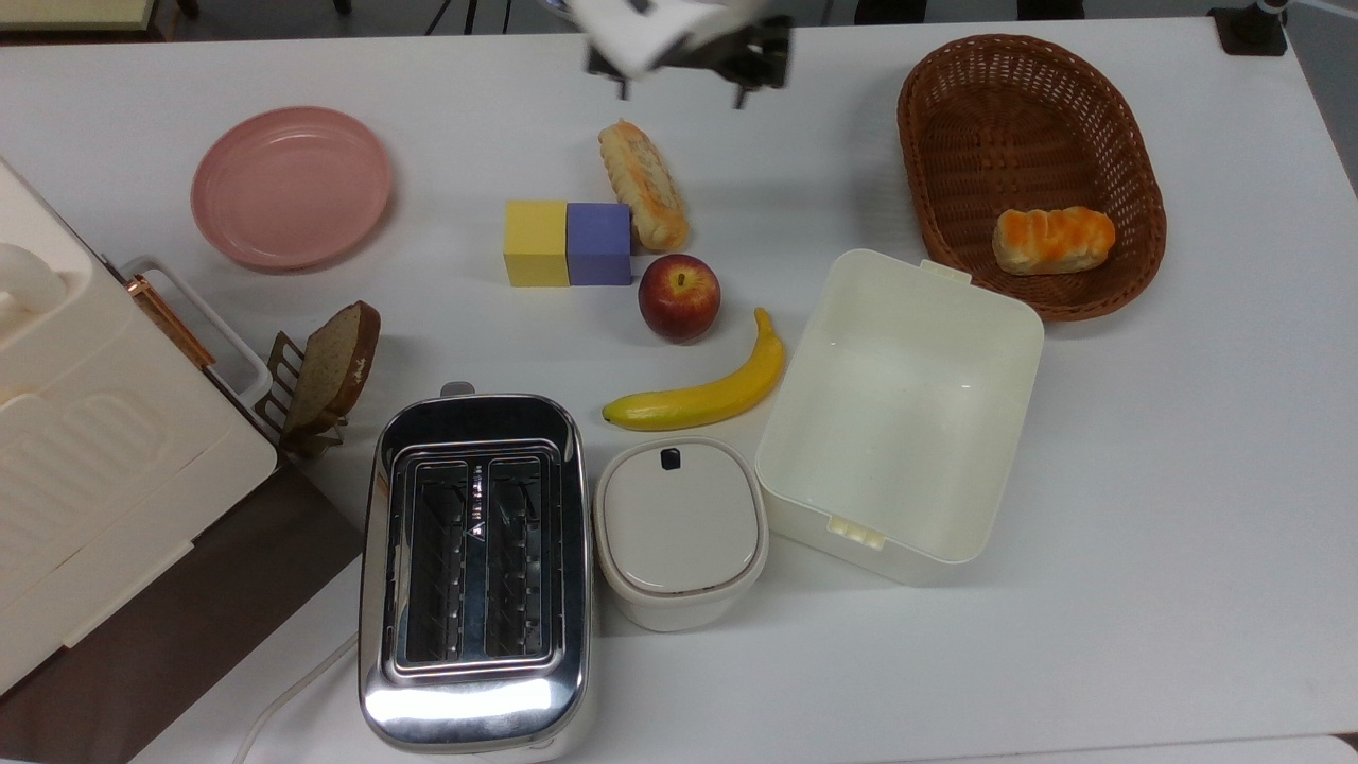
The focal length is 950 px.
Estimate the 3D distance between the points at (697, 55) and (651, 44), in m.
0.082
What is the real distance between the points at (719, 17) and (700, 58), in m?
0.070
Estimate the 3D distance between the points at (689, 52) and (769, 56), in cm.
7.9
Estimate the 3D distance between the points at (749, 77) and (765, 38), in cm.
4.6
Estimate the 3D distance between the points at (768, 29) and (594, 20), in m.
0.160
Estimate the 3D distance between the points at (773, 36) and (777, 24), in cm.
1.0
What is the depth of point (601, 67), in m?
0.698
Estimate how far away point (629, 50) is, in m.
0.552
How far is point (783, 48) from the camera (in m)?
0.659
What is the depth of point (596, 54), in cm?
67.9
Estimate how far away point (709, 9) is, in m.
0.546
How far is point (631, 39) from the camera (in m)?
0.551
